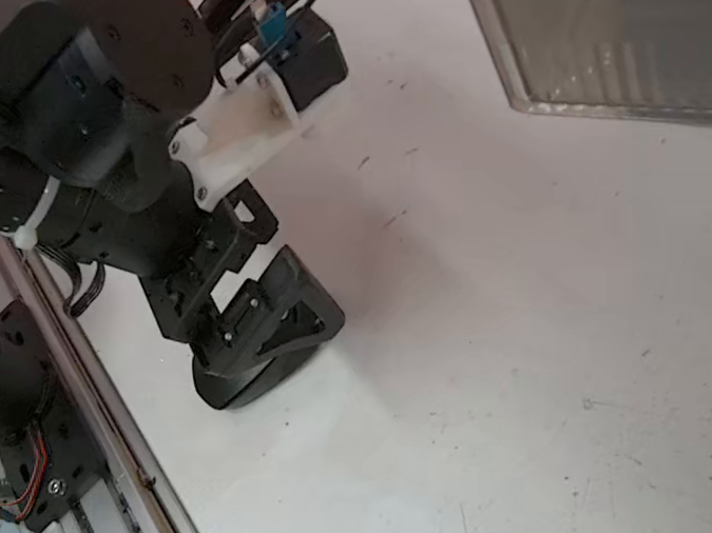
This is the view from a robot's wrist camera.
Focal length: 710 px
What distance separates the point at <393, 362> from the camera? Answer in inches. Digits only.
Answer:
17
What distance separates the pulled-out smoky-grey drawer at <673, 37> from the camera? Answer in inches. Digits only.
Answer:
9
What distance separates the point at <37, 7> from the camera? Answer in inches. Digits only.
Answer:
9
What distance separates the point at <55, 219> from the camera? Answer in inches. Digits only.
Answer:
12
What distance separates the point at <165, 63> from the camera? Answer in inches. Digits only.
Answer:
10
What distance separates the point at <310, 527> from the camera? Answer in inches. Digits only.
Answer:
16
